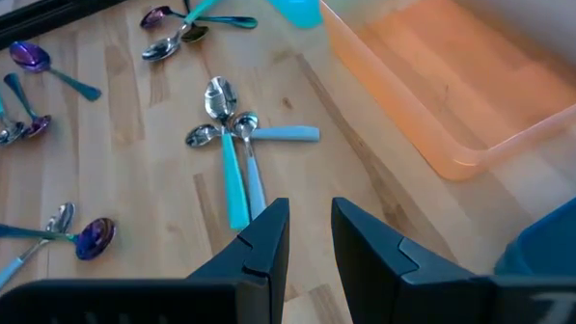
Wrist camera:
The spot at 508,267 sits 20.5 cm from the camera.
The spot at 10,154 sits 40.6 cm from the camera.
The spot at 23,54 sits 48.4 cm from the camera.
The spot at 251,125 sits 35.5 cm from the camera.
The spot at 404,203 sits 28.3 cm from the camera.
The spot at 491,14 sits 36.3 cm from the camera.
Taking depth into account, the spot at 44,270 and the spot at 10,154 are 19.2 cm apart.
